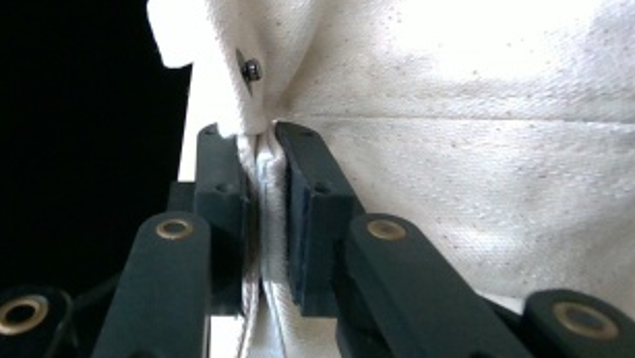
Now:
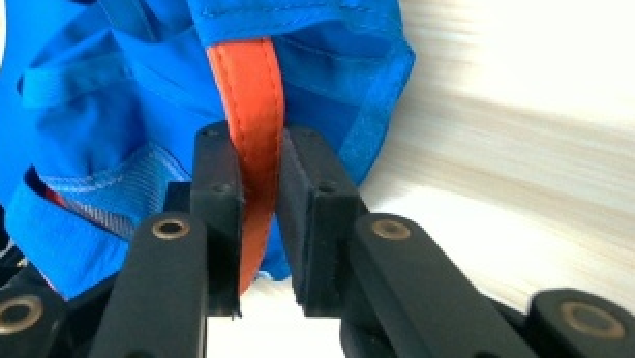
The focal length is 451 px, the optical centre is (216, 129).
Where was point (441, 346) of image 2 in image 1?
on the gripper
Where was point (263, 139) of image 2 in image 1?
moved
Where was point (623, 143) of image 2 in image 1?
out of view
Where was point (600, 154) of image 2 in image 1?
out of view
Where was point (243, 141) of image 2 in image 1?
moved
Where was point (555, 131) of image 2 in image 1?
out of view
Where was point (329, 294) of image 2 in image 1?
on the gripper
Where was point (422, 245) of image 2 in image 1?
on the gripper
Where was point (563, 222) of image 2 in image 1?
out of view
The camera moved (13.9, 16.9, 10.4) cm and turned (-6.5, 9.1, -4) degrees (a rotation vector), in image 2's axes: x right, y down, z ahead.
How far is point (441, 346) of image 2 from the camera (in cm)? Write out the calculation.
Same point in image 1: it moves with the camera, so can't triangulate
Depth ~ 4.8 cm
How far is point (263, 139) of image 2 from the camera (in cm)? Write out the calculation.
Same point in image 1: it moved, so can't triangulate
Depth ~ 9.6 cm
